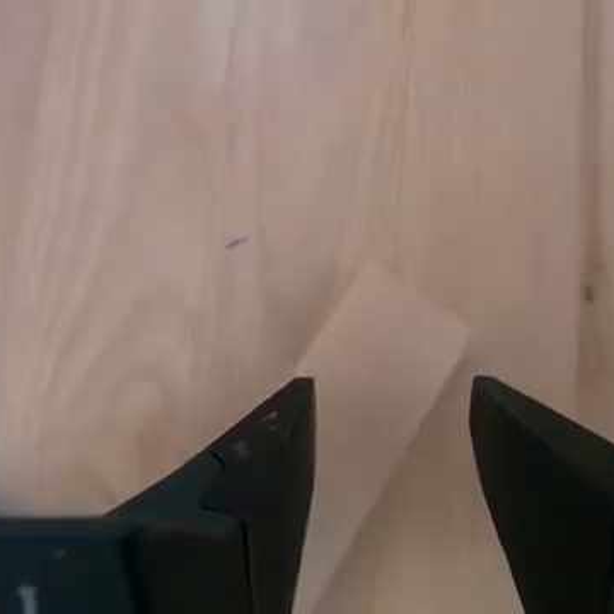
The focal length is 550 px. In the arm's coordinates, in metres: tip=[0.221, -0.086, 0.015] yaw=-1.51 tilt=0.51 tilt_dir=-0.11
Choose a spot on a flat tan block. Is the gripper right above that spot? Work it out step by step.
Flat tan block: pixel (377, 341)
Going straight down, the gripper lands at: (374, 406)
Error right in the image ≈ 0.001 m
Error up in the image ≈ 0.015 m
Image right, in the arm's axes = (cos(yaw), sin(yaw)) = (cos(-1.51), sin(-1.51)) = (0.061, -0.998)
Image up, in the arm's axes = (-sin(yaw), cos(yaw)) = (0.998, 0.061)
Move = error right × image right + error up × image up = 0.001 × (0.061, -0.998) + 0.015 × (0.998, 0.061) = (0.015, 0.000) m
New position = tip + move = (0.221, -0.086) + (0.015, 0.000) = (0.236, -0.086) m
Length of the move = √(0.015² + 0.000²) = 0.015 m
Lined up (within 0.02 m)? 0.015 < 0.02, so yes
